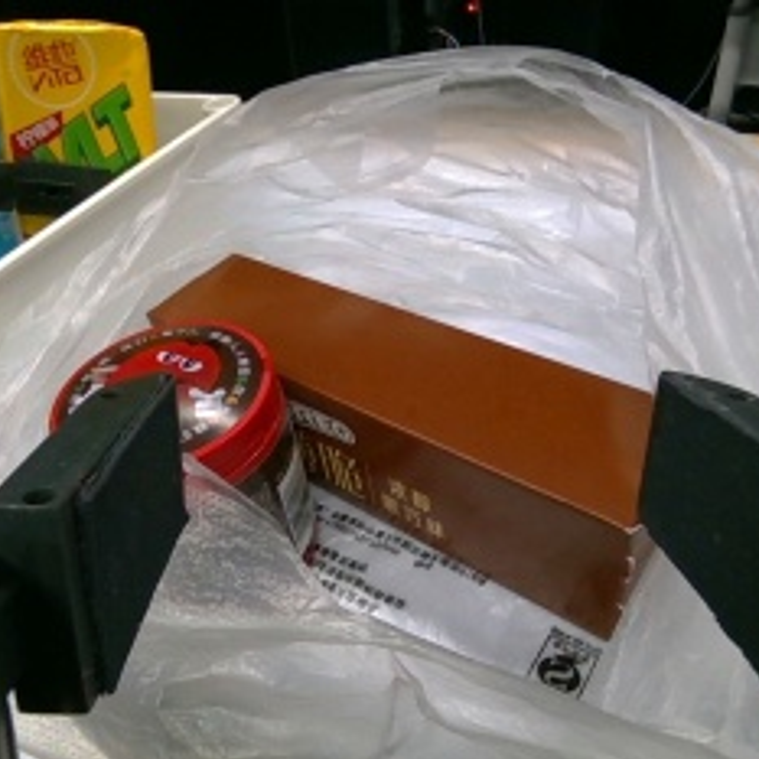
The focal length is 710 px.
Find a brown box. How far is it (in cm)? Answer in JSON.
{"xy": [480, 441], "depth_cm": 19.3}
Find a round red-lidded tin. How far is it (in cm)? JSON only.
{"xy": [210, 353], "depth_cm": 20.5}
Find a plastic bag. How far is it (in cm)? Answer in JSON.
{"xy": [480, 184], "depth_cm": 28.1}
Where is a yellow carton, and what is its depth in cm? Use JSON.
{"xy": [66, 66], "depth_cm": 30.5}
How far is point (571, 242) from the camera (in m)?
0.275
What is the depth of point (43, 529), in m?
0.067
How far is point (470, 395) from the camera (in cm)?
20.6
